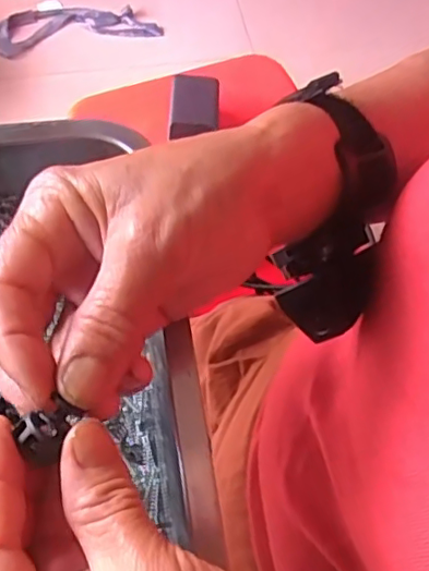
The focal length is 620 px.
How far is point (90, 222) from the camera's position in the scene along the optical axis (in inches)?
8.18

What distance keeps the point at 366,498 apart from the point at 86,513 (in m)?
0.113

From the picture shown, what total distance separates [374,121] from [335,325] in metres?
0.092

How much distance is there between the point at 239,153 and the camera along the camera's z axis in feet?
0.714

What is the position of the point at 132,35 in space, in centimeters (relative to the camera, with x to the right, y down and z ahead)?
(-19.9, -60.1, 151.0)

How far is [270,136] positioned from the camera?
232 mm

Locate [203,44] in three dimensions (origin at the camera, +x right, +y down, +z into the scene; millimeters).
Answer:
(-29, -582, 1517)

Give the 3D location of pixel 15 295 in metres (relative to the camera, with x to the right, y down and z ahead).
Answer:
(-0.064, 0.004, 0.197)

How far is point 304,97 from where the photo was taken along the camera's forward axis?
0.850 feet

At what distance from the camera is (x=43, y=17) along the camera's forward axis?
1501mm

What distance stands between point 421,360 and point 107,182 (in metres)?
0.127

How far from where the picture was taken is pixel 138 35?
151.4 centimetres

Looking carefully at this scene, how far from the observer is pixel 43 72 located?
141.2cm

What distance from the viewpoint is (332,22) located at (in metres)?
1.670

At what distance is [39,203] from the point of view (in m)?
0.210

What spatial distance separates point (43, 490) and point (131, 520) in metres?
0.043
